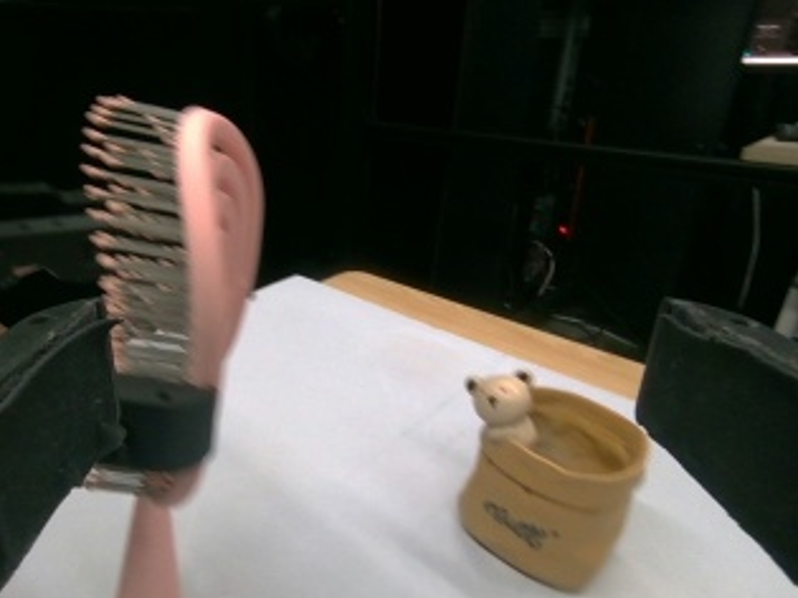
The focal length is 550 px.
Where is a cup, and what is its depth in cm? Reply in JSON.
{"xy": [553, 500], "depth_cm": 26.0}
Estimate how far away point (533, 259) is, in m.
1.856
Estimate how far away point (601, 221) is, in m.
1.808
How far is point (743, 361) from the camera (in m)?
0.074
